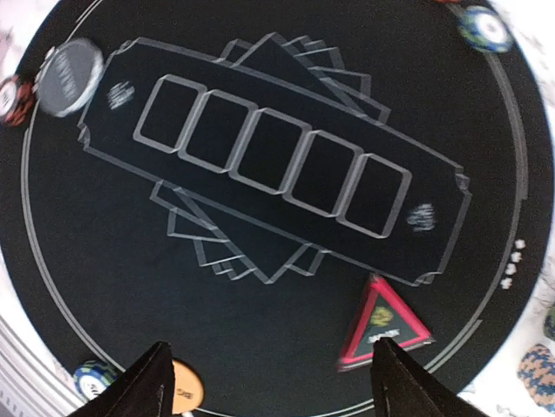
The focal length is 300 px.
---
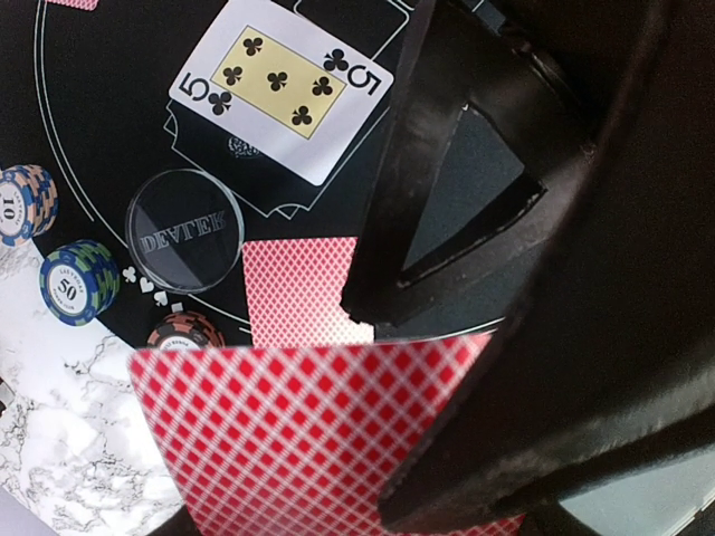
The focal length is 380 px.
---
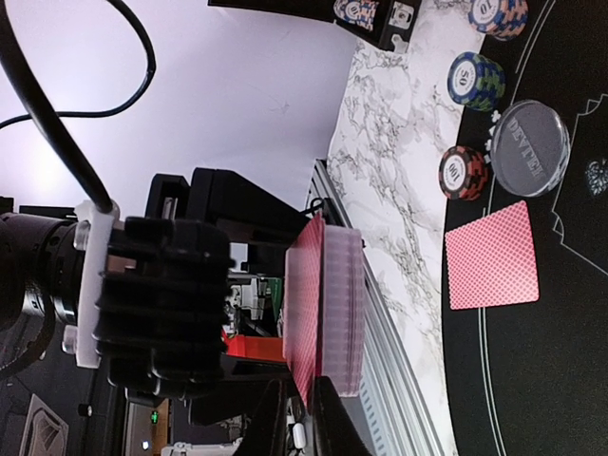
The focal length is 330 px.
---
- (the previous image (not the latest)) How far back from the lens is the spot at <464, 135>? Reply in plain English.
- Somewhere near 16.8 centimeters.
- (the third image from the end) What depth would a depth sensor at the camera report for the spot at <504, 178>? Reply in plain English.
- Around 18.1 centimeters.
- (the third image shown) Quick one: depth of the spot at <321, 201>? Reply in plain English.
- The spot at <321, 201> sits about 58.3 centimeters away.
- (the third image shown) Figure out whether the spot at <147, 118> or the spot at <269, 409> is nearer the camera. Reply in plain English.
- The spot at <269, 409> is the nearer one.
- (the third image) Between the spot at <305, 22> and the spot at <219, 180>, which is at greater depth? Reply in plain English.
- The spot at <305, 22> sits farther back.
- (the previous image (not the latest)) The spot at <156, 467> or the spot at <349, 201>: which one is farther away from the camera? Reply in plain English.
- The spot at <156, 467>, I'd say.
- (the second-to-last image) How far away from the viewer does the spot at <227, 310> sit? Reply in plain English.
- 18.4 centimeters or so.
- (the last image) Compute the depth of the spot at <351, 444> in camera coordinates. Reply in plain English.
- It's about 5.9 centimeters away.
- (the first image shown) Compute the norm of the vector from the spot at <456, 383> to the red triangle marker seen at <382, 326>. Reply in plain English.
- Best guess: 10.1 centimeters.
